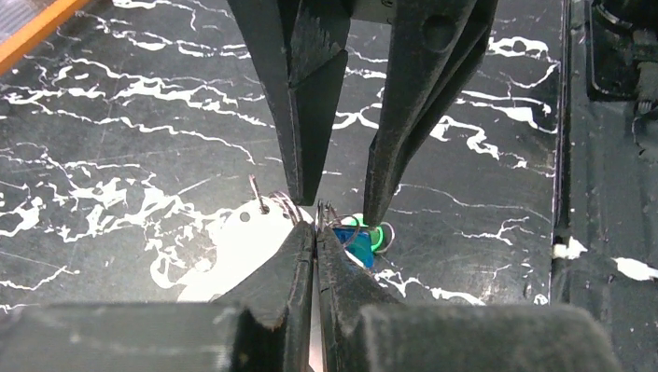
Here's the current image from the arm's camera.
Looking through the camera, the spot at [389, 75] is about 10.9cm away.
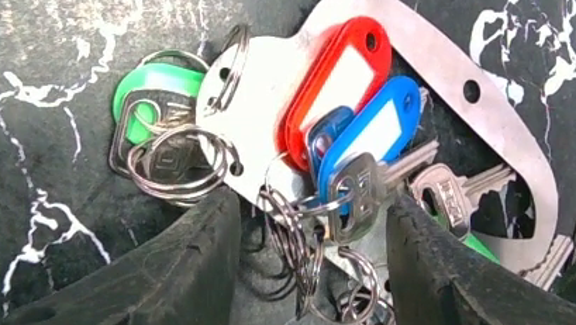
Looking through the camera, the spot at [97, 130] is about 15.4cm away.
